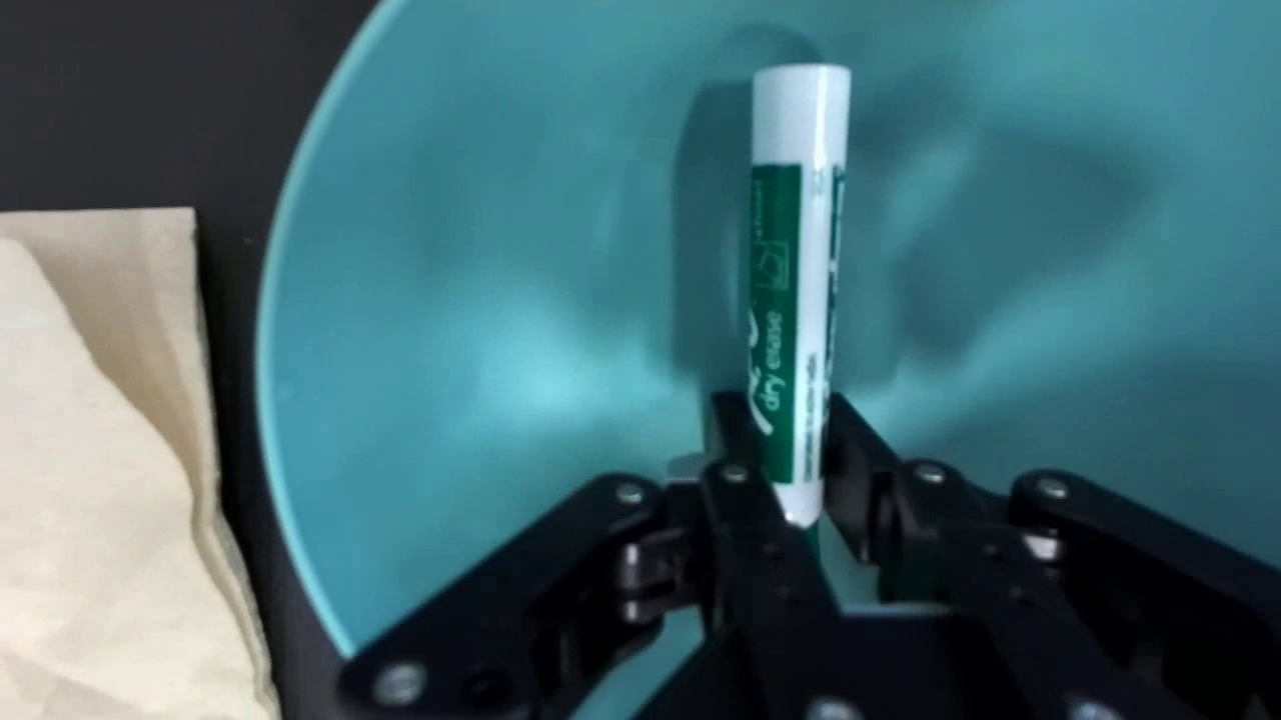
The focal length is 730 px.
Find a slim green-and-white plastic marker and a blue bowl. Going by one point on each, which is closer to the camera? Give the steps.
Slim green-and-white plastic marker: at (798, 91), depth ≈ 13.1 cm
Blue bowl: at (500, 321), depth ≈ 15.8 cm
Compare the depths: 13.1 < 15.8
Closer: slim green-and-white plastic marker
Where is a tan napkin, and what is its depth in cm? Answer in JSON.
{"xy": [131, 633], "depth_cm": 19.7}
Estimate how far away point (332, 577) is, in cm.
12.0
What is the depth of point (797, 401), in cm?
14.4
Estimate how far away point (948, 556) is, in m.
0.10
